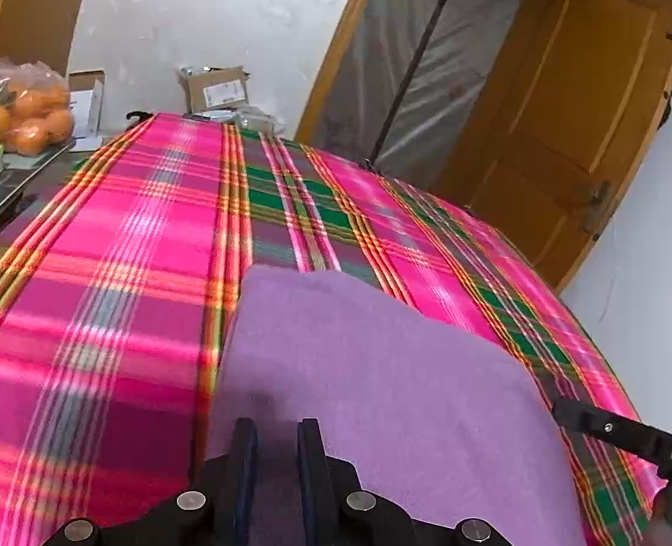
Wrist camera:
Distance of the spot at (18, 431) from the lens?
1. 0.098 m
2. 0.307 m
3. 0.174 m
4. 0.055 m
1. 0.098 m
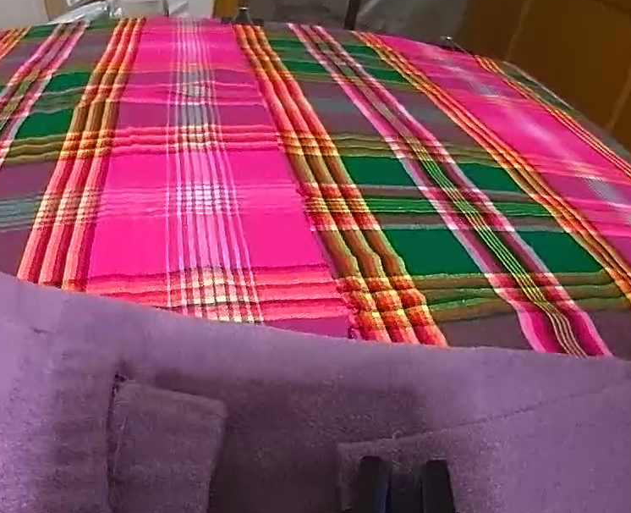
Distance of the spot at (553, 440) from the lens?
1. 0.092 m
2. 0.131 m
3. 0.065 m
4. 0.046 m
2. 0.131 m
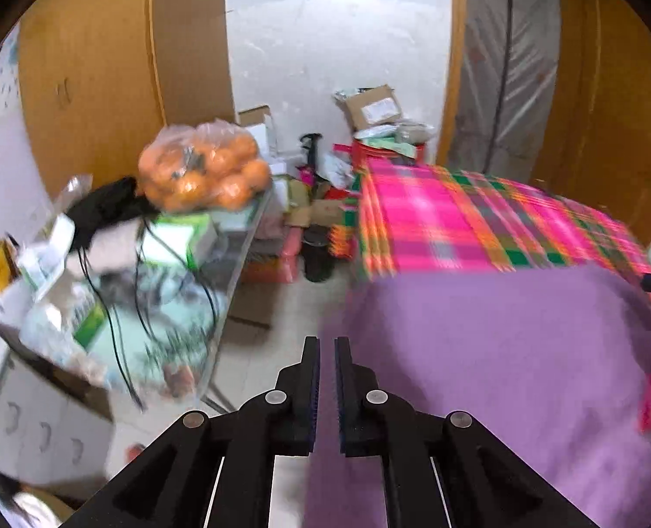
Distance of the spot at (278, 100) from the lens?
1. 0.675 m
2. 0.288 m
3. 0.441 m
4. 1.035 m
4. 1.035 m
